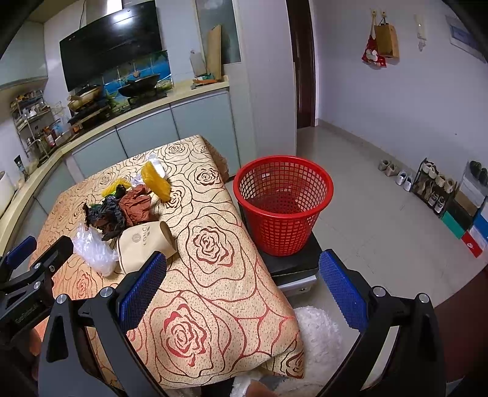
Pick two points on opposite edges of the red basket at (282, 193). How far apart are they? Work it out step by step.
Real span ≈ 19.0 cm
Opposite edges: (236, 176), (314, 222)
Span in the image = √((314 - 236)² + (222 - 176)²) = 91 px
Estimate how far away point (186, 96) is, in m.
0.976
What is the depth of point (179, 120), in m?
1.043
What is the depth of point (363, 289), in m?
0.066
